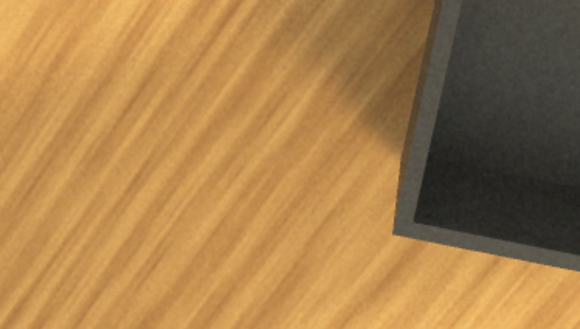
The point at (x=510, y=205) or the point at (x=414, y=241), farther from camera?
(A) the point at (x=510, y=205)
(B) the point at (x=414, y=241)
(B)
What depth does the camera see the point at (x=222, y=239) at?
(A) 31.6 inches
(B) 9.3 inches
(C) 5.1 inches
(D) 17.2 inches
(B)
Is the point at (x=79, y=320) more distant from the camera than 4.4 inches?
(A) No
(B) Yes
(B)
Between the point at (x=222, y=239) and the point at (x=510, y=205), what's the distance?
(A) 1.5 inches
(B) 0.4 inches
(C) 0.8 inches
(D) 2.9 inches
(D)
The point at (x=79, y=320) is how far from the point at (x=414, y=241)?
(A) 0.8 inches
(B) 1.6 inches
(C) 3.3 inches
(C)
